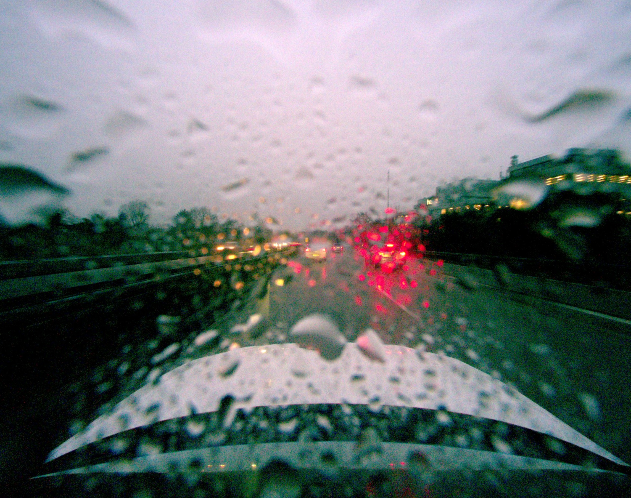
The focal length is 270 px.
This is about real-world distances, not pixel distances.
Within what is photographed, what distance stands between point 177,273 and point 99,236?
133ft

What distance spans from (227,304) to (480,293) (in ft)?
22.8

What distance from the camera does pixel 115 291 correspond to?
4.36 m

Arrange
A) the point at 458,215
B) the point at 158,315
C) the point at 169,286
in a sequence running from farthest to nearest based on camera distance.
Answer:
the point at 458,215 > the point at 169,286 > the point at 158,315

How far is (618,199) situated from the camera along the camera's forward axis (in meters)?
13.1

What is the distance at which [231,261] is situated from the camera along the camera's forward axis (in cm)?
1145

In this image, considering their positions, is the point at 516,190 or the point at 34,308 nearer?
the point at 34,308

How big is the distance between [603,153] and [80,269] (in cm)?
2213

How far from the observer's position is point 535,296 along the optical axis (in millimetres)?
7185

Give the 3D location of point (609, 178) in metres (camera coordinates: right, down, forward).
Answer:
(12.87, -3.03, 11.53)

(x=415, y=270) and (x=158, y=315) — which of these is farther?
(x=415, y=270)

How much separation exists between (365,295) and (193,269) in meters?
4.92

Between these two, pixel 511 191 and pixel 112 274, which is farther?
pixel 511 191

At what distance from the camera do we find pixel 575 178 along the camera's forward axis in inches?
558

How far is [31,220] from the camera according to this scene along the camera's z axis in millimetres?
54504

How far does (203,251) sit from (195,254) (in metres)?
0.52

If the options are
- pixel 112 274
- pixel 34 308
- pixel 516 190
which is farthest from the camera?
pixel 516 190

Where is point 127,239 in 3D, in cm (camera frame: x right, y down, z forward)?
(-2955, -158, 4239)

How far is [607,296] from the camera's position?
7.25 meters

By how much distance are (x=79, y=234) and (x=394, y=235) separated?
1579 inches

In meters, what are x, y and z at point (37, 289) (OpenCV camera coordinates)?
(-3.70, 0.53, 3.62)

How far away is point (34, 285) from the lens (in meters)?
3.72

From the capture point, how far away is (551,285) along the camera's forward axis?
910cm
